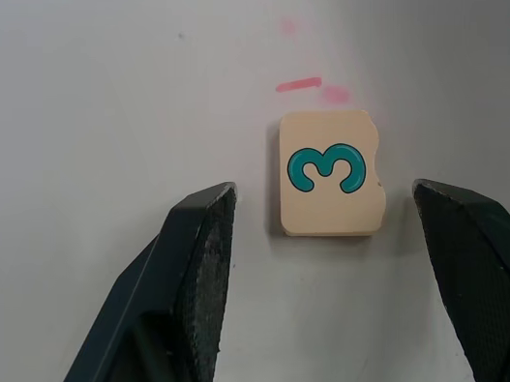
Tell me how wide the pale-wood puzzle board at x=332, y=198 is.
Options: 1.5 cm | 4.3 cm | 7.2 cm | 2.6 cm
2.6 cm
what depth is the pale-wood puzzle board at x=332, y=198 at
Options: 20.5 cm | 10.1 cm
10.1 cm
